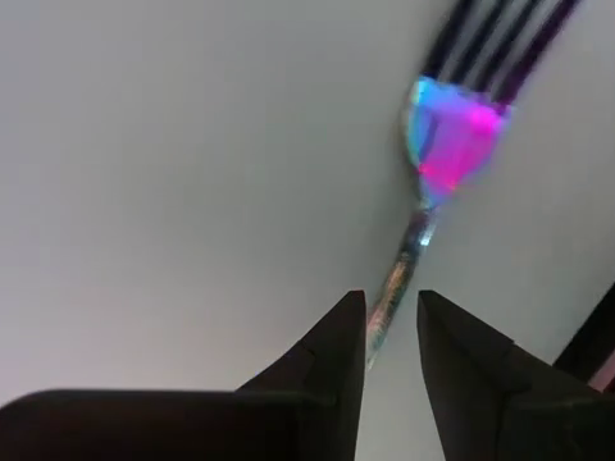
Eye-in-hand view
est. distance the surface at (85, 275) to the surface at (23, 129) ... 4 centimeters
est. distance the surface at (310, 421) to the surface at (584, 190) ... 11 centimeters
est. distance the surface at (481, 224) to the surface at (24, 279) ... 13 centimeters
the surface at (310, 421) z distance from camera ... 4 centimeters
